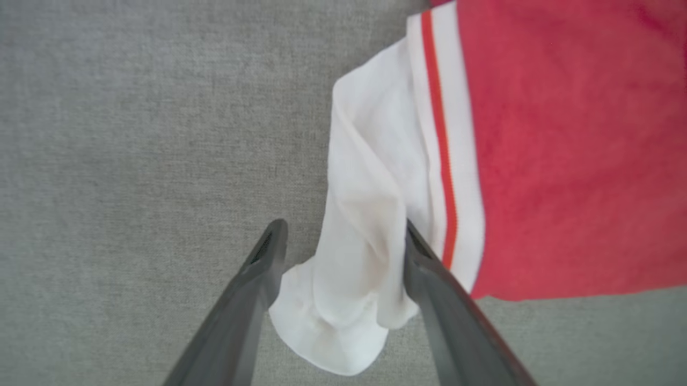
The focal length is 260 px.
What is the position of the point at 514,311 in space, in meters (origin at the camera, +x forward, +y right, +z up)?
(0.130, 0.087, -0.064)

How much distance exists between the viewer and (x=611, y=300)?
134 millimetres

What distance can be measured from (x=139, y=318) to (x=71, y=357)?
5.1cm

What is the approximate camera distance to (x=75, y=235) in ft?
0.363

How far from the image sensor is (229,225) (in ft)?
0.372

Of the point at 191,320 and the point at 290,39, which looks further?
the point at 191,320

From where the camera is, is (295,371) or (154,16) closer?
(154,16)

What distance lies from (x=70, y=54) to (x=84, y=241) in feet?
0.259

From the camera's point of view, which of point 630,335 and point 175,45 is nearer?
point 175,45

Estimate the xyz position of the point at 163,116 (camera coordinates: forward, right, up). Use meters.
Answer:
(0.102, -0.072, 0.027)

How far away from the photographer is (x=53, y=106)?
10.1 centimetres

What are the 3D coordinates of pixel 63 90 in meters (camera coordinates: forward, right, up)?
(0.100, -0.114, 0.039)

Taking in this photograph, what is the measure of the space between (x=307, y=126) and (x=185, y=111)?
1.91 inches

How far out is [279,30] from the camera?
0.324ft

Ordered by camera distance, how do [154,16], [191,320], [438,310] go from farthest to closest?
[191,320]
[154,16]
[438,310]

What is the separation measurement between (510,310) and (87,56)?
0.725ft

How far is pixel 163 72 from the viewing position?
9.9 centimetres

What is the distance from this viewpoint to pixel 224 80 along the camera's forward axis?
0.101 m

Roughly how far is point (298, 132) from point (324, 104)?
0.62 inches

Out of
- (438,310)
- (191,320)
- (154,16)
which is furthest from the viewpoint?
(191,320)

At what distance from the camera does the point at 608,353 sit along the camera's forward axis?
0.457 feet

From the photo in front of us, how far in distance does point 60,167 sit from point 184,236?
0.059m

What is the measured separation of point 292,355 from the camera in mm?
136
